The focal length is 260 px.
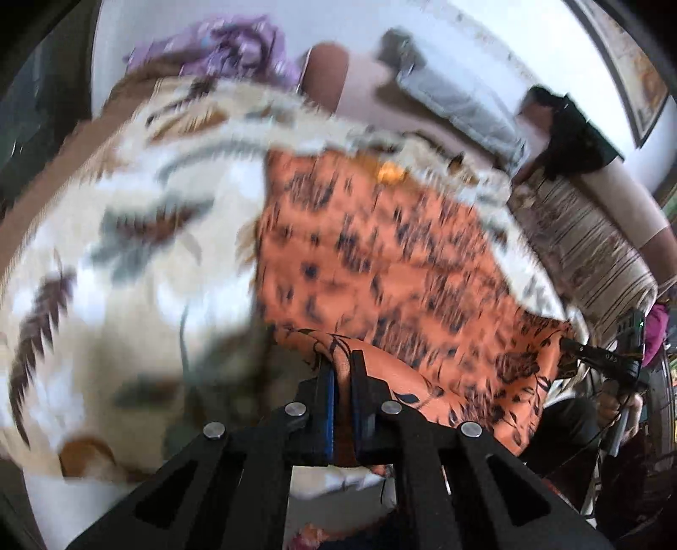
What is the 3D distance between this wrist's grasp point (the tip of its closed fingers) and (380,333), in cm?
14.5

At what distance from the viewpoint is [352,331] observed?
0.255 metres

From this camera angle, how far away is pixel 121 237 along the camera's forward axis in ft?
0.668

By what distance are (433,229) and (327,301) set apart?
23.6 cm

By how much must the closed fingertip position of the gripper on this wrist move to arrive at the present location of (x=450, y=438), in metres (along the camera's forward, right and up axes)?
(-0.068, 0.034, -0.009)

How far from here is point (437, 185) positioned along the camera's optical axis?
0.564m

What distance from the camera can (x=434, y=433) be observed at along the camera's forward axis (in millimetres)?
65

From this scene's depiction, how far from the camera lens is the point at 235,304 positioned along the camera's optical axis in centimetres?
22.2

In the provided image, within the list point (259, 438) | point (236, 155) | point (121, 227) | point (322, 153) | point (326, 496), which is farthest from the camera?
point (322, 153)

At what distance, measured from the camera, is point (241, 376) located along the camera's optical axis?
7.49 inches

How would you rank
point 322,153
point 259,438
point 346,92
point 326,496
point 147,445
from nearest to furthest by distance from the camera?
point 259,438
point 147,445
point 326,496
point 322,153
point 346,92

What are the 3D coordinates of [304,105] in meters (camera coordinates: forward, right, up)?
(0.523, -0.083, 0.464)

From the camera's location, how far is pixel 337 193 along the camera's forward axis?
1.171ft

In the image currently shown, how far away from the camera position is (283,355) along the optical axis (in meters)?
0.205

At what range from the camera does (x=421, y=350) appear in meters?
0.275

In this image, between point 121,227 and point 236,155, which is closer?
point 121,227

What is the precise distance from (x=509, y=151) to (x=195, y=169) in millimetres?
953

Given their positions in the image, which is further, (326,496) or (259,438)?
(326,496)

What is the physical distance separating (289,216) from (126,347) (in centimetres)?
22.4

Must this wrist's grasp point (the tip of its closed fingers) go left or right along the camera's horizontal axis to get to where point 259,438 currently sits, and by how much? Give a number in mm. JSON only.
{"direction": "left", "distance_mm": 22}

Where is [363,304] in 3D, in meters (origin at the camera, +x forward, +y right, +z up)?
(0.278, 0.027, -0.014)

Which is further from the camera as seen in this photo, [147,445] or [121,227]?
[121,227]

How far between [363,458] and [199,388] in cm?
16.4

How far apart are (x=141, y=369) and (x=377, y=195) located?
386 mm

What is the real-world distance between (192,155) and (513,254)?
731 millimetres

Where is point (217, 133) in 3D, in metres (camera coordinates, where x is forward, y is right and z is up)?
(0.350, -0.205, 0.271)

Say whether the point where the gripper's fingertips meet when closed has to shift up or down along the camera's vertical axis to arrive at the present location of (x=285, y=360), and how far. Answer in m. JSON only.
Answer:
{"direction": "down", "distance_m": 0.021}
